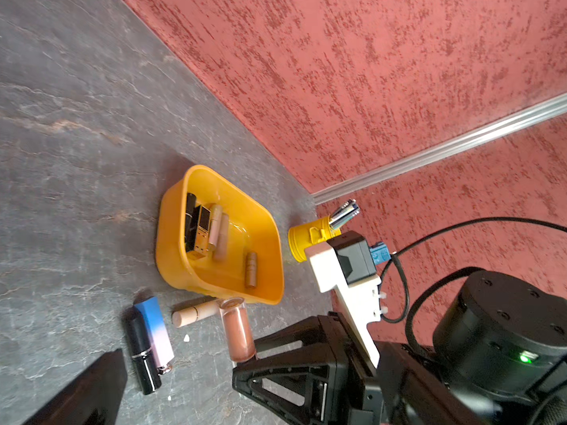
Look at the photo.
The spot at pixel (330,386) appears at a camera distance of 20 cm.
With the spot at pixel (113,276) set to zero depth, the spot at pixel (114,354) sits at -19 cm.
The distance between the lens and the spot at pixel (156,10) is 46 cm.
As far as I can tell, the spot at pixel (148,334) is 28 cm from the camera.
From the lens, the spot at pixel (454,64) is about 67 cm away.
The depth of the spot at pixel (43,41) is 27 cm.
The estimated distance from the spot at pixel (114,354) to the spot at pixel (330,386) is 16 cm.
